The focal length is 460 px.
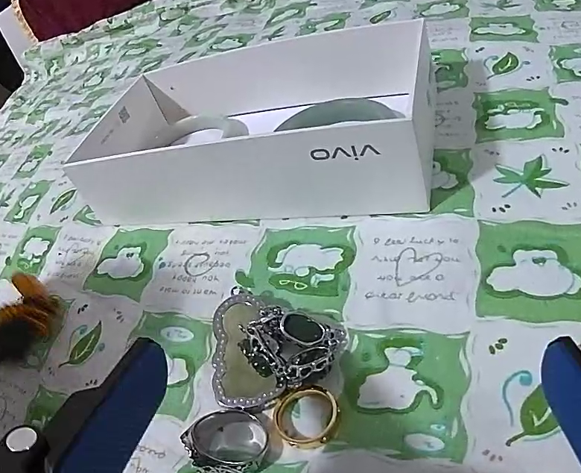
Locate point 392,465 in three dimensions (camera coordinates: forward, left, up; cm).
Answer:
(11.8, -2.7, -6.7)

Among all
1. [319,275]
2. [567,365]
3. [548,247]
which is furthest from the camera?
[319,275]

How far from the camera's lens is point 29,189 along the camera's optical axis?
0.33m

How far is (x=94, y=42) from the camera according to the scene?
0.56 meters

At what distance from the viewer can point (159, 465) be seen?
0.14 metres

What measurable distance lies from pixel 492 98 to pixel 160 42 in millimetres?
388

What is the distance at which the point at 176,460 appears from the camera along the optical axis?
0.466ft

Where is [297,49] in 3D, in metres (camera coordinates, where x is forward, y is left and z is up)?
(0.239, -0.002, 0.103)

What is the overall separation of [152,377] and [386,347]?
0.08 m

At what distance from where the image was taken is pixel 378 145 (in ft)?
0.53

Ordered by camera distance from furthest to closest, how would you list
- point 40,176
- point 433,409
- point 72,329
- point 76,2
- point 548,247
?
point 76,2 → point 40,176 → point 72,329 → point 548,247 → point 433,409

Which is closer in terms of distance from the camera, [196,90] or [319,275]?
[319,275]

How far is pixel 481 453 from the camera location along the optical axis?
0.363 feet

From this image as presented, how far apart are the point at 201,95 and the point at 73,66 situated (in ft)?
1.34

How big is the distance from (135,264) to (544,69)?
0.792 feet

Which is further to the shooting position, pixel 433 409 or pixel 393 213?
pixel 393 213

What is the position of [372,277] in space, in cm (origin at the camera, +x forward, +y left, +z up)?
(16.7, -3.0, -1.5)

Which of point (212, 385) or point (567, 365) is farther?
point (212, 385)

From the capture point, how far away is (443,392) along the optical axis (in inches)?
5.04

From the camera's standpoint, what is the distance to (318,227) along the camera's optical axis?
19.4cm

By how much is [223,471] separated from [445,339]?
0.270 feet

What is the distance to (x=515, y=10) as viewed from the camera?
26.8 cm

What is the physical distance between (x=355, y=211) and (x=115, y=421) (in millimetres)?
131
